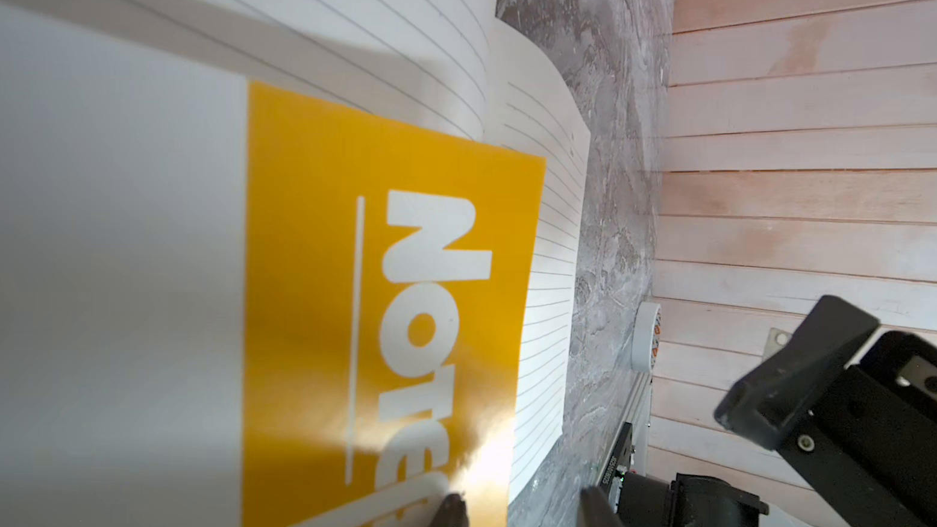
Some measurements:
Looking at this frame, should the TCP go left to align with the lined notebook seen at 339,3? Yes
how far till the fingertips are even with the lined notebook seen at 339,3 0.050 meters
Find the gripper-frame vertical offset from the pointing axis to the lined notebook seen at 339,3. Up 0.099 meters
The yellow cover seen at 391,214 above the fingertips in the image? Yes
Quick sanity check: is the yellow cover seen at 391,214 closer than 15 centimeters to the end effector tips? Yes
